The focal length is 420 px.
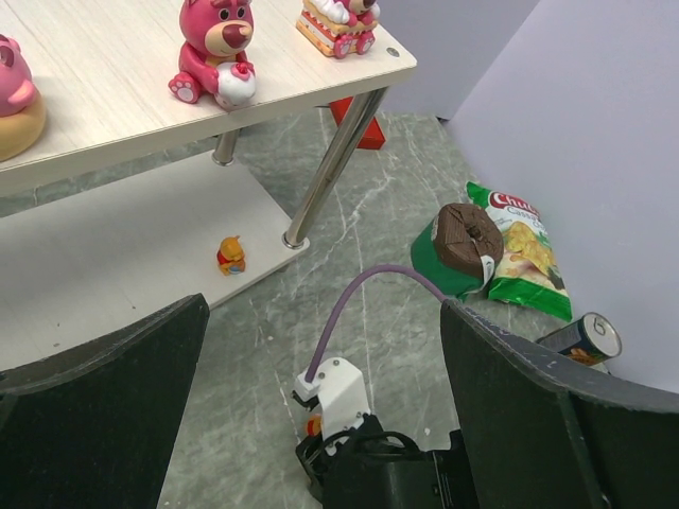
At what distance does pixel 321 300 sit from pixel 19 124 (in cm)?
46.9

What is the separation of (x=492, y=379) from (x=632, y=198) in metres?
0.802

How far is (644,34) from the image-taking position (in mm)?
677

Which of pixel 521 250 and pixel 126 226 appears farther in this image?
pixel 521 250

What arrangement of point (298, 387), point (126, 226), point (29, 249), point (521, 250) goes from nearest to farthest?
point (298, 387) < point (29, 249) < point (126, 226) < point (521, 250)

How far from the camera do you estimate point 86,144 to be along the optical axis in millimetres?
182

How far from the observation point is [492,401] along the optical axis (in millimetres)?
98

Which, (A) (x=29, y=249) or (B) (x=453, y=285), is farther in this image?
(B) (x=453, y=285)

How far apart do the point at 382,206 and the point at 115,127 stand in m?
0.601

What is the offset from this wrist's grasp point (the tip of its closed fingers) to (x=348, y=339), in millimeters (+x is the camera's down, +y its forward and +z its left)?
(99, 436, -21)

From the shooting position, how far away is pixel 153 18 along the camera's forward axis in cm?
24.7

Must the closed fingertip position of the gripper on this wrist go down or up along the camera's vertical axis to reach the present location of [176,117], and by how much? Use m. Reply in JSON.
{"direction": "up", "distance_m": 0.090}

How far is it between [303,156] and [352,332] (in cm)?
34.2

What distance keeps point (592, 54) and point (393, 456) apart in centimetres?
80.7

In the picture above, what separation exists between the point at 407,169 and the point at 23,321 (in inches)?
27.05

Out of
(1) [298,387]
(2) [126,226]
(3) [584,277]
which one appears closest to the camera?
(1) [298,387]

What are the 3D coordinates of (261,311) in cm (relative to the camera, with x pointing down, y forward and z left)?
(7.3, 55.8, 10.3)

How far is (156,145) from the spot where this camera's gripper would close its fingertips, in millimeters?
129

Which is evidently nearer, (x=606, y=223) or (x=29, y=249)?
(x=29, y=249)

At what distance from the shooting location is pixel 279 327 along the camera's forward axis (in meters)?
0.556

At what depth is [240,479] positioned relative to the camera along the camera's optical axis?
1.450 feet

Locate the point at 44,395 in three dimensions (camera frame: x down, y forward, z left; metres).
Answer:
(0.023, 0.068, 0.049)

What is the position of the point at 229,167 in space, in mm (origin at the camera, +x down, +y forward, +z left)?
(-128, 587, 153)

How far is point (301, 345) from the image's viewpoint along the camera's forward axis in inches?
21.82

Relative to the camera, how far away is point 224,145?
1.849ft

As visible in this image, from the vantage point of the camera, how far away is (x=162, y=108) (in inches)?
8.32

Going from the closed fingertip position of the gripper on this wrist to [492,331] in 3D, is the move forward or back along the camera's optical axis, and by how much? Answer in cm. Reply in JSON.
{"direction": "back", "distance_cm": 4.1}
